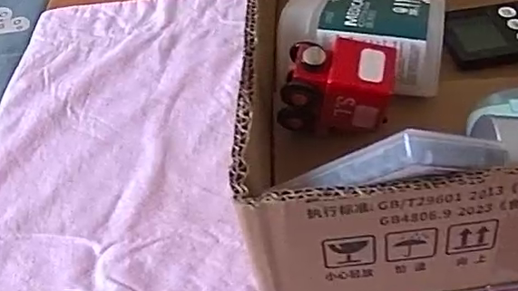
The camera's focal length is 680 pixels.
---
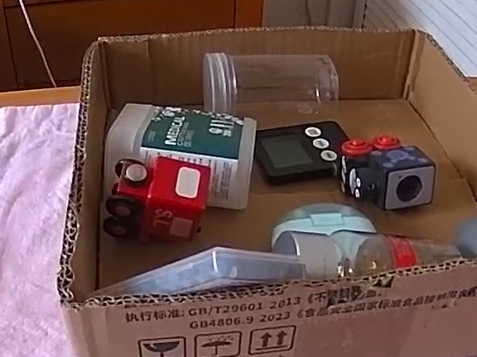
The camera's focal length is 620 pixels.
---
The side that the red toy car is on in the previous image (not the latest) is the right.
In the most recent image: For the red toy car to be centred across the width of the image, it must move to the right.
